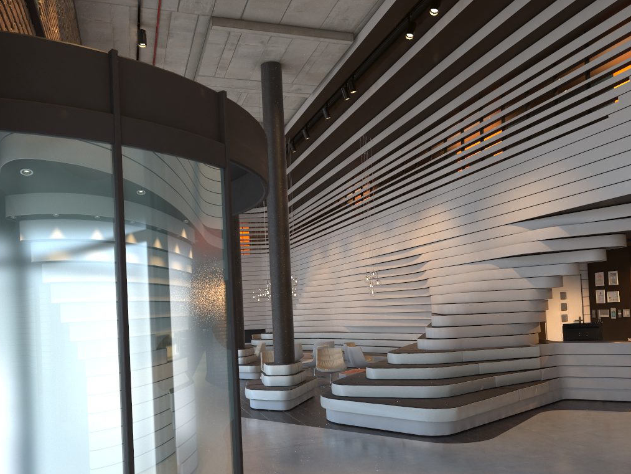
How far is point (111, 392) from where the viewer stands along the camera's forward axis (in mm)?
2185

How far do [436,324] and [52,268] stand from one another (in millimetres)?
7427

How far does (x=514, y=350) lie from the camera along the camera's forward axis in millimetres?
8304

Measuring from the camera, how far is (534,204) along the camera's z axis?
336 inches

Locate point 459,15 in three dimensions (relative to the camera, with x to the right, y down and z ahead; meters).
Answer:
(2.07, -3.17, 8.33)

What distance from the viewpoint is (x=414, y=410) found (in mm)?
6629

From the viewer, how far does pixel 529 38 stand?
27.4ft

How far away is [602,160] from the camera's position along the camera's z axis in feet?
24.1

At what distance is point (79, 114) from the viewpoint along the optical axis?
2258 millimetres

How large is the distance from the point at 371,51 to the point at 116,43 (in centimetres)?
422

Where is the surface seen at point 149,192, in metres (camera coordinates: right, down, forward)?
(-0.73, -0.19, 2.43)

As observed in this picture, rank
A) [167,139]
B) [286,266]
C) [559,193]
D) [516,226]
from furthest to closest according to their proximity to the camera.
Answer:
[286,266] → [516,226] → [559,193] → [167,139]

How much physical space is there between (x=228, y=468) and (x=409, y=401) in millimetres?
4858

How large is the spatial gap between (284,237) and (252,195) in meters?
5.43

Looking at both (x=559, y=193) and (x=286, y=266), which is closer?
(x=559, y=193)

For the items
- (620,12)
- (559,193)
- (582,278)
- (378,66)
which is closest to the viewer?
(620,12)

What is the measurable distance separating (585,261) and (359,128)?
6.28 metres

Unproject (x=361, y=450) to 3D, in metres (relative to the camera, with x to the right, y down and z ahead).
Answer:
(0.52, 2.43, 6.06)

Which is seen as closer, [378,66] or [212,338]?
[212,338]

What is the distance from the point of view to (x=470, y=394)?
735 centimetres

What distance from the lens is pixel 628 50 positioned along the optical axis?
23.6 ft

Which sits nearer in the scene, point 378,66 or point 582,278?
point 378,66

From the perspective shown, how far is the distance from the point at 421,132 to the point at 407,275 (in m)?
3.25
